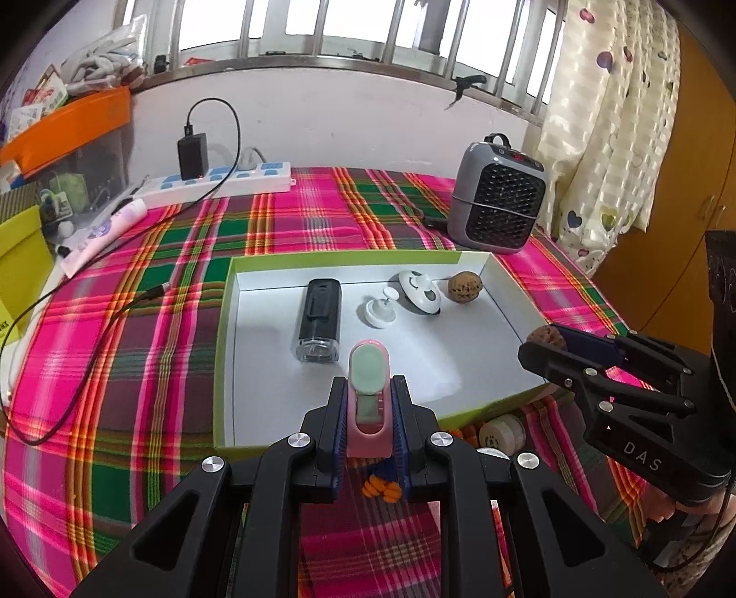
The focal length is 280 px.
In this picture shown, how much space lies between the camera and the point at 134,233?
0.260 m

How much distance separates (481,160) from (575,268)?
264 mm

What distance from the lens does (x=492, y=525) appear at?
0.042 meters

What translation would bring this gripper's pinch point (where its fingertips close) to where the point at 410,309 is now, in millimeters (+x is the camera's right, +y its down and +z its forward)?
(36, -37, 104)

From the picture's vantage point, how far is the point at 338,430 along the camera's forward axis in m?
0.082

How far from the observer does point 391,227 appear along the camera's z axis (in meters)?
0.333

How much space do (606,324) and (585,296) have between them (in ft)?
0.174

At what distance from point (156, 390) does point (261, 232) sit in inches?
7.85

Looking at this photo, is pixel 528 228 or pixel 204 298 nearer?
pixel 204 298

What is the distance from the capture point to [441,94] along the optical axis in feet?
1.461

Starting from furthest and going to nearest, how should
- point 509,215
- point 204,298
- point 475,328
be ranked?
point 509,215 → point 475,328 → point 204,298

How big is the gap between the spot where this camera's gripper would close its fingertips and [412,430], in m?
0.051

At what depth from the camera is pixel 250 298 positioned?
0.706ft

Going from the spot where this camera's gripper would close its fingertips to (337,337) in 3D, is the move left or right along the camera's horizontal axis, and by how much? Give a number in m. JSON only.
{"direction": "left", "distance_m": 0.019}

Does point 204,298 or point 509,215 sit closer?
point 204,298

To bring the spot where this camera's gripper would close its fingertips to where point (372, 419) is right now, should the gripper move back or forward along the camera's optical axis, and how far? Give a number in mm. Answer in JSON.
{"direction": "back", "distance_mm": 30}

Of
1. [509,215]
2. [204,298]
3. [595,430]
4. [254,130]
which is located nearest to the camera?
[595,430]

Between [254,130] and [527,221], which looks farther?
[254,130]

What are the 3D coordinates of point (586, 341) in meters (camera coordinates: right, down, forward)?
(0.137, 0.018, 0.138)

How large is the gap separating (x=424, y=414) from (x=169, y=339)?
0.632 ft

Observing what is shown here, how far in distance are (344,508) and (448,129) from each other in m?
0.662

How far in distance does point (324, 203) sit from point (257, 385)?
0.896 feet

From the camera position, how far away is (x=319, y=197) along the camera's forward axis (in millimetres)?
370

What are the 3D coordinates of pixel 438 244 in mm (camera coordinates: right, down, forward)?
(83, -81, 319)

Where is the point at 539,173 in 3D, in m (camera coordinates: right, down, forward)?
(0.196, -0.160, 0.252)

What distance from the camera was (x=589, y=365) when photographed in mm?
110

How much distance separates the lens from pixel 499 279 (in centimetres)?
25.2
